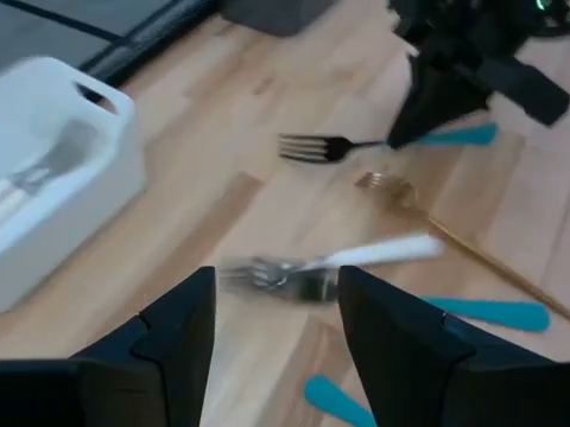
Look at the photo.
1. Would the camera flash's light be stronger by the time it reached the fork near x=311, y=148 than at the blue handle near x=327, y=397?
no
2. Does reaching the fork near x=311, y=148 with the camera take a longer move than reaching the blue handle near x=327, y=397?
yes
